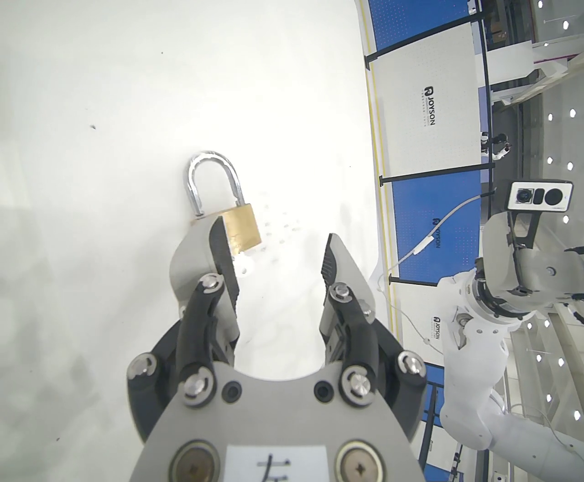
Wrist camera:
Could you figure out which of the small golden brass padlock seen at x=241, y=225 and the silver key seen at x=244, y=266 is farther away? silver key
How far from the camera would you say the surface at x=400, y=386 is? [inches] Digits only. 2.5
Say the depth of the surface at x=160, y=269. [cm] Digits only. 13.9
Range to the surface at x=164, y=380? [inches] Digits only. 2.7
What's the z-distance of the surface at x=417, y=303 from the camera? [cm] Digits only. 323.7
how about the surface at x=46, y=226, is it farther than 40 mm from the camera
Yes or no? Yes
